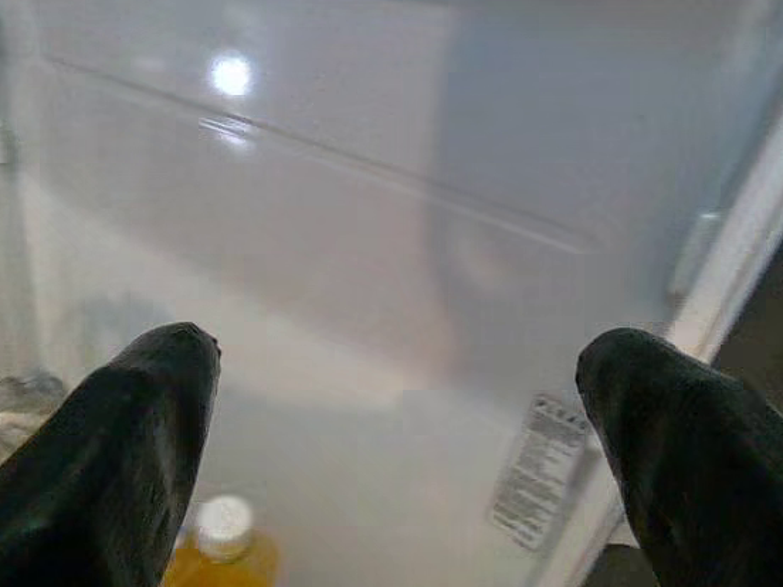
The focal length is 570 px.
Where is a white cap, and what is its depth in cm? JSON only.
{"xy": [226, 516], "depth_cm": 29.8}
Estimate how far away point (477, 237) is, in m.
0.257
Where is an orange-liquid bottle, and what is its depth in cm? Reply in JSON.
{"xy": [220, 576], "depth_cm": 29.9}
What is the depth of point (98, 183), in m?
0.391
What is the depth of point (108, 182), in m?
0.385
